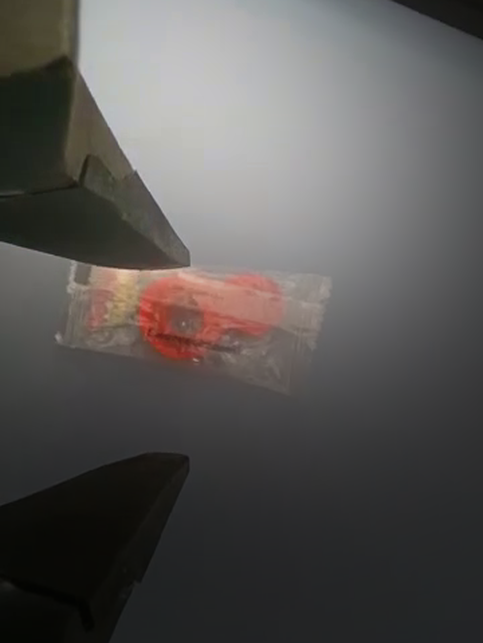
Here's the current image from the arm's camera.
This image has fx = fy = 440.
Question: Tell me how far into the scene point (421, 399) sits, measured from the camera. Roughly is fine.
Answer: about 13 cm

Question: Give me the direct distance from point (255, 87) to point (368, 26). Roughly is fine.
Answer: about 6 cm

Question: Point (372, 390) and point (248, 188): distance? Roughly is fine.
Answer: about 8 cm

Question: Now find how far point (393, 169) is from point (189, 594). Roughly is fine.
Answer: about 15 cm

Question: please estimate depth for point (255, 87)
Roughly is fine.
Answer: about 16 cm

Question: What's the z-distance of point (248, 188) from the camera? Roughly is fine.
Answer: about 15 cm

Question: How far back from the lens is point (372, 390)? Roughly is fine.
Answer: about 13 cm

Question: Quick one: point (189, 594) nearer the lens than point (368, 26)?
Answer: yes

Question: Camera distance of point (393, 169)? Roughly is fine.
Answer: about 16 cm

